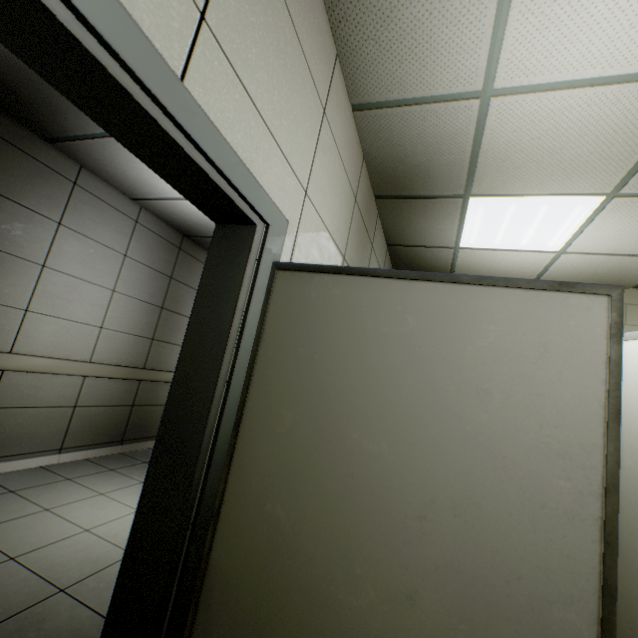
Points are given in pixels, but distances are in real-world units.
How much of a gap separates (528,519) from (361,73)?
2241mm

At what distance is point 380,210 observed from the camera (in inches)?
127

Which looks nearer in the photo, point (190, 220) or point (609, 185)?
point (609, 185)

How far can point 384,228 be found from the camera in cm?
357

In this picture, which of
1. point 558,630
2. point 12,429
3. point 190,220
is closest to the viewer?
point 558,630

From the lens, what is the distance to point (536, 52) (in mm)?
1575

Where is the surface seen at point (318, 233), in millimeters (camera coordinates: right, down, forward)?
(-3, -494, 1850)

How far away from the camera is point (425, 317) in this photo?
1.12 meters

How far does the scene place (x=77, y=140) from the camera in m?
3.09

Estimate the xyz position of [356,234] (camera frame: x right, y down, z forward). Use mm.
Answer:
(306, -689, 2609)

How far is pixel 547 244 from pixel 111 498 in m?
5.03

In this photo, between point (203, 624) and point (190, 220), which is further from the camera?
point (190, 220)

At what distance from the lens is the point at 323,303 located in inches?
49.3

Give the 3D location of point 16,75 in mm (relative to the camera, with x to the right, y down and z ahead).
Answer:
(-2284, -1840, 2408)

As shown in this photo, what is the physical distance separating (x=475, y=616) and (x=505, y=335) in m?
0.80

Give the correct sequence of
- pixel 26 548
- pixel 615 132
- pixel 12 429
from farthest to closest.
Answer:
pixel 12 429
pixel 26 548
pixel 615 132

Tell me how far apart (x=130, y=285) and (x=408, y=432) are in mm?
4387

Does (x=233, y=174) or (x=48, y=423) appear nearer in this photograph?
(x=233, y=174)

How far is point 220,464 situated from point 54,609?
5.43ft

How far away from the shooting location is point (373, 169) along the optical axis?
104 inches

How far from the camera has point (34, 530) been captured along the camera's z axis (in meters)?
2.41

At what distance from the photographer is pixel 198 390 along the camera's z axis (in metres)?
1.16

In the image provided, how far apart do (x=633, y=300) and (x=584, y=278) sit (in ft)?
2.07
